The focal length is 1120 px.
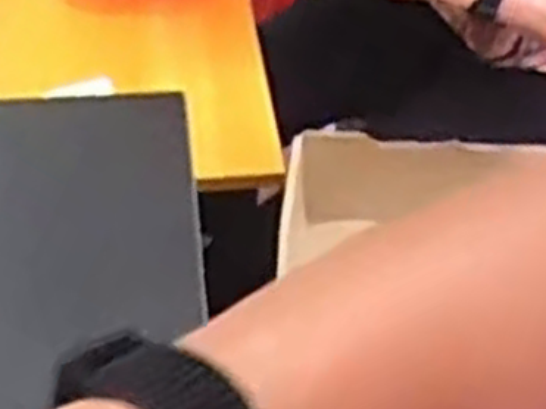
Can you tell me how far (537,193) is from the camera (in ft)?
0.97

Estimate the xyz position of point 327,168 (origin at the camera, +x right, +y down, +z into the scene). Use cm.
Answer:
(4.0, -2.7, 83.1)

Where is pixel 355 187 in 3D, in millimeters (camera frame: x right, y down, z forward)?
(61, -13, 836)

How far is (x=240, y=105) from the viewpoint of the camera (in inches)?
36.32

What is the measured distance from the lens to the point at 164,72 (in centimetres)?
98.9

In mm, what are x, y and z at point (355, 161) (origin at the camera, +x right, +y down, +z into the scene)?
(60, -32, 827)

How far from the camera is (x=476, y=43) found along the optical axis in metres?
1.12

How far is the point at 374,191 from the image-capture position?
0.84 m

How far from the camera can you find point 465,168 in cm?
82.4

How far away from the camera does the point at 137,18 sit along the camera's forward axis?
1024mm

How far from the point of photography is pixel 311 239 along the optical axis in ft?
2.80

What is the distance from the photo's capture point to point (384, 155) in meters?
0.82
